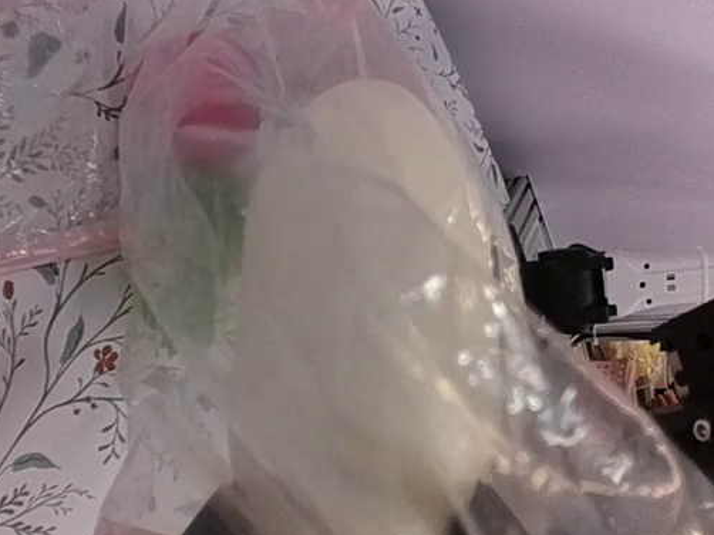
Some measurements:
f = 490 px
Of the two, the point at x=40, y=431 and the point at x=370, y=174, the farther is the point at x=40, y=431.
The range from the camera to the point at x=374, y=133 is 9.1 cm.
The camera depth at the point at x=238, y=327 is 8.8 cm.
Looking through the camera, the point at x=47, y=30 is about 22.2 cm away.
Looking through the camera, the point at x=477, y=141 is about 58.0 cm away.
In camera coordinates, the point at x=383, y=249 has a depth of 8.4 cm.
The distance from the point at x=477, y=141 to the point at x=370, y=174 is 53.2 cm.
